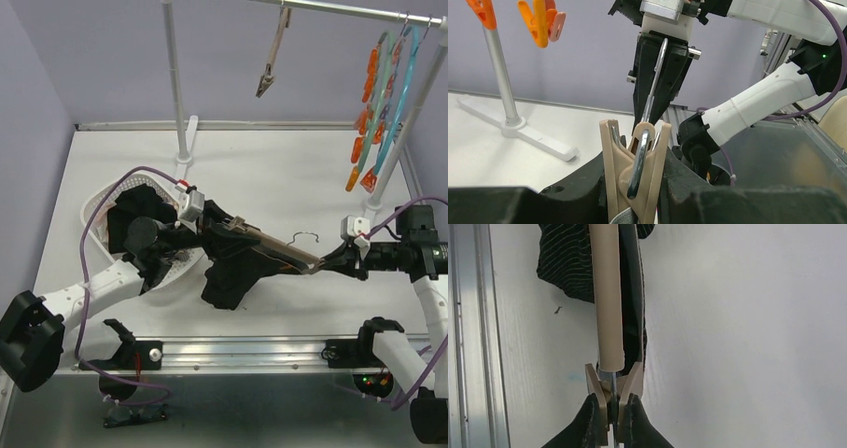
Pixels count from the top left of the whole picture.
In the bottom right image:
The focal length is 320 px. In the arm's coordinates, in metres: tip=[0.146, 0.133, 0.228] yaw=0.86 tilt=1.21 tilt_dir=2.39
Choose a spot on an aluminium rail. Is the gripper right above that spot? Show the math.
Aluminium rail: at (453, 326)
Where the gripper would land: (616, 402)
Error right in the image ~ -0.177 m
Error up in the image ~ 0.132 m
Image right, in the arm's axes = (cos(yaw), sin(yaw)) = (cos(0.86), sin(0.86)) = (0.652, 0.758)
Image up, in the arm's axes = (-sin(yaw), cos(yaw)) = (-0.758, 0.652)
Move = error right * image right + error up * image up = -0.177 * (0.652, 0.758) + 0.132 * (-0.758, 0.652) = (-0.215, -0.048) m
Target = tip + move = (0.146, 0.133) + (-0.215, -0.048) = (-0.069, 0.085) m
Length of the move = sqrt((-0.215)**2 + (-0.048)**2) = 0.220 m
Lined up (within 0.02 m)? 0.220 >= 0.02, so no
